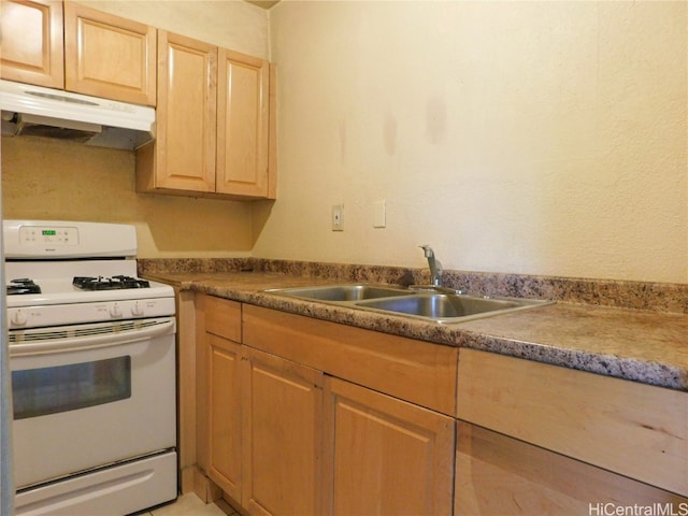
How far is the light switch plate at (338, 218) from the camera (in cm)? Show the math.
Edge pixels: (337, 204), (337, 231)
Real size ≈ 12.8 cm
Size in the image = 231 - 204 = 27 px
Focal length ≈ 430 px
Distance = focal length * real size / size in the image = 430 * 12.8 / 27 = 203.9 cm
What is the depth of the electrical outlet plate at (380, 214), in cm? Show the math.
Edge pixels: (379, 199), (379, 228)
Real size ≈ 12.5 cm
Size in the image = 228 - 199 = 29 px
Distance = focal length * real size / size in the image = 430 * 12.5 / 29 = 185.3 cm
